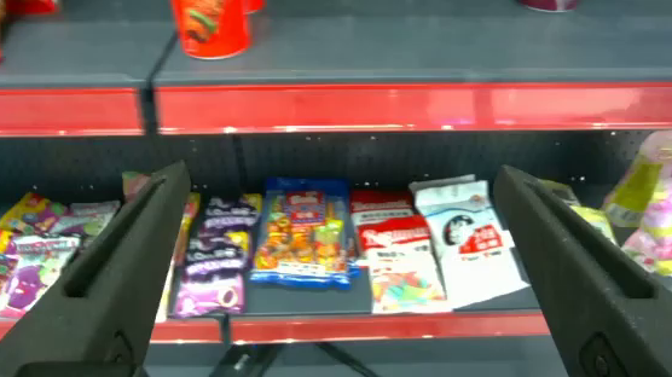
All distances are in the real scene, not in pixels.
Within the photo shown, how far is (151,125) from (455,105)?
26.3 cm

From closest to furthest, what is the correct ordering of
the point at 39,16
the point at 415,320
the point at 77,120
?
the point at 77,120 < the point at 39,16 < the point at 415,320

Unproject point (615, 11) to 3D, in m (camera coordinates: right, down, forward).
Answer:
(0.318, -0.201, 0.466)

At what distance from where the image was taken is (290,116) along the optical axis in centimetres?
33.7

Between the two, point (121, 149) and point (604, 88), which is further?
point (121, 149)

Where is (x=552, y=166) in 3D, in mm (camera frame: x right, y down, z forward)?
(449, -46, 839)

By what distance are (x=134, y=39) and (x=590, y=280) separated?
1.440ft

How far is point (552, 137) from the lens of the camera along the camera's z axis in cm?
79.0

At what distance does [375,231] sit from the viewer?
69.9 cm

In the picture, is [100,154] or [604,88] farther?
[100,154]

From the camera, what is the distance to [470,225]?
0.713 m

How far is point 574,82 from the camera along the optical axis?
0.344 meters

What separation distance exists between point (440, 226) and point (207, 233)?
42.4cm

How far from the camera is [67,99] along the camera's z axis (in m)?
0.324

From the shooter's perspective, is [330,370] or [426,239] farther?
[330,370]

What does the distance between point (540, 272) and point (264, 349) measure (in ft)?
3.096

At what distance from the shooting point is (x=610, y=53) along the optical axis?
379mm

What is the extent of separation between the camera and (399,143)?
0.768 meters

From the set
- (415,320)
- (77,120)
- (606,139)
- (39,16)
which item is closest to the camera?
(77,120)

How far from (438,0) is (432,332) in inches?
19.53

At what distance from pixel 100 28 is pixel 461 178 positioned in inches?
26.50

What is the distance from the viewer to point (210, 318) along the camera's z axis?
60.8 centimetres

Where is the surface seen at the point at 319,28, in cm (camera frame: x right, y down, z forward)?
(-1.7, -16.9, 41.9)
